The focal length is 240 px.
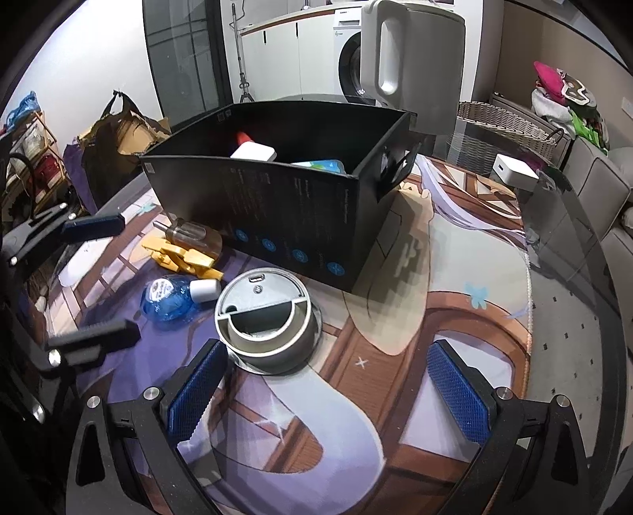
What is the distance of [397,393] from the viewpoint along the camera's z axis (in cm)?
10.4

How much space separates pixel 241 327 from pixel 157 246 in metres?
0.09

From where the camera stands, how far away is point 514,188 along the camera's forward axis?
0.730 ft

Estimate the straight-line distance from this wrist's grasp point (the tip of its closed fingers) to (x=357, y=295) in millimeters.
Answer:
30

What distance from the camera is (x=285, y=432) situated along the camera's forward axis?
0.309 feet

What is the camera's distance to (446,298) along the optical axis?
0.14m

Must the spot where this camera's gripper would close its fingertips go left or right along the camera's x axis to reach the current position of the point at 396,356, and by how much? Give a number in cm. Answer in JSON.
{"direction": "right", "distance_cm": 3.4}

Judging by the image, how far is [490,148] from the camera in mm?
302

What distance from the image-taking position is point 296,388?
0.353 feet

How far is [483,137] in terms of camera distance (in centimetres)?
33.2

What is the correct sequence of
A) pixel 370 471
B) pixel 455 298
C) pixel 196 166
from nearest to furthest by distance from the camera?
pixel 370 471 < pixel 196 166 < pixel 455 298

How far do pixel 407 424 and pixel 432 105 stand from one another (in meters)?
0.39

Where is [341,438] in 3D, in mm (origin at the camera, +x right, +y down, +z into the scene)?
(6, 74, 92)

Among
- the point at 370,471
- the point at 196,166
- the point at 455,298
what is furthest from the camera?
the point at 455,298

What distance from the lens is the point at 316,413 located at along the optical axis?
0.10m

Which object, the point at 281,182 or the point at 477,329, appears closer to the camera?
the point at 281,182

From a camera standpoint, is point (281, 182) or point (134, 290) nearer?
point (281, 182)

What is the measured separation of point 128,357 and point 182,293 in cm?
6.4

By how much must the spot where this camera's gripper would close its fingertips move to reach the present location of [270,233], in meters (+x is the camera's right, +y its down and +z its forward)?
(-0.033, -0.059, 0.001)

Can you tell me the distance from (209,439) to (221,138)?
0.811ft

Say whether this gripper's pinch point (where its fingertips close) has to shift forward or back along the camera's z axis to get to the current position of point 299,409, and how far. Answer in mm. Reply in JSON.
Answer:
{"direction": "back", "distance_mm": 28}

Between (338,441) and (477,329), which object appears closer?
(338,441)

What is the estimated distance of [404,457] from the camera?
8.4 centimetres

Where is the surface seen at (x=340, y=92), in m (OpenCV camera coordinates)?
(0.067, -1.007, 1.065)

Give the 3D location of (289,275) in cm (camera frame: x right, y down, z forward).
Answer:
(-2.0, 0.1, 12.5)

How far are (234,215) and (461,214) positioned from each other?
7.00 inches

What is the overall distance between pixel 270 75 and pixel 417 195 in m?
2.00
